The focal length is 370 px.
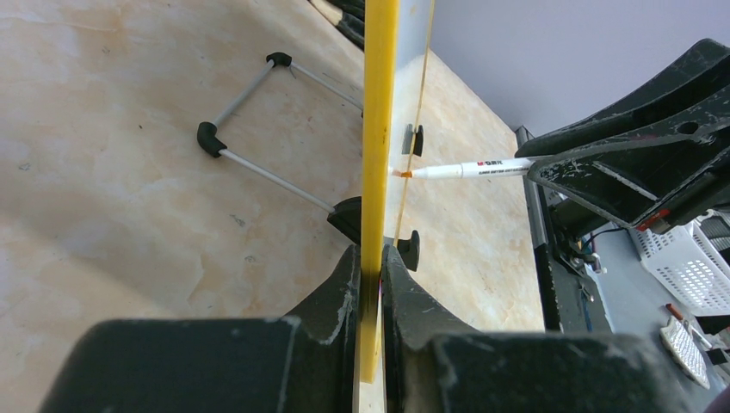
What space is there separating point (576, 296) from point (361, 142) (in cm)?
34.5

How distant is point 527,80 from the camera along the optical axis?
77.3 centimetres

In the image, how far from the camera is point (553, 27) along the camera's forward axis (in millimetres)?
706

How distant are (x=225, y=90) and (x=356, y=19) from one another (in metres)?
0.290

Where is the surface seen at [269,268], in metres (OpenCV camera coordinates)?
(-0.060, 0.036, 0.220)

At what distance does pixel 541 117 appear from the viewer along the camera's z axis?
81.3 cm

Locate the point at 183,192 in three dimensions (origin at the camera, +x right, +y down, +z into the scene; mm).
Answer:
(-107, -8, 211)

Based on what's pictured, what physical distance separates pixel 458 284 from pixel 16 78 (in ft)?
1.062

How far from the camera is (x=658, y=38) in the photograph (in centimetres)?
68.1

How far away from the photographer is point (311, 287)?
0.231 m

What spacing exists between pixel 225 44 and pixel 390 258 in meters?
0.273

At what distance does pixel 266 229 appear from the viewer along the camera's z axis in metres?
0.233

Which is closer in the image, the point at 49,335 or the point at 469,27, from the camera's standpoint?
the point at 49,335

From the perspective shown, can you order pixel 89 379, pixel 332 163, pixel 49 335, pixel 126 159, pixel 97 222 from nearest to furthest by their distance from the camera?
1. pixel 89 379
2. pixel 49 335
3. pixel 97 222
4. pixel 126 159
5. pixel 332 163

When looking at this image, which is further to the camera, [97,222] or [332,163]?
[332,163]

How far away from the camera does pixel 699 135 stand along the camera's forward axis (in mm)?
186

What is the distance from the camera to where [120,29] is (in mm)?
247

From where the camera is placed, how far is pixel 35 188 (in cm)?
16.6

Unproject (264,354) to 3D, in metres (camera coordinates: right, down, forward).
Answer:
(-0.009, 0.013, 0.033)

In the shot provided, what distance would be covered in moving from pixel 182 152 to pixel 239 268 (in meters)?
0.081

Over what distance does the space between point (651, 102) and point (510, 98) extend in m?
0.633

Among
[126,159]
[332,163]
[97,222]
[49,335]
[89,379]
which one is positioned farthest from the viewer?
[332,163]

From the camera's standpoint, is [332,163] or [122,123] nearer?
[122,123]
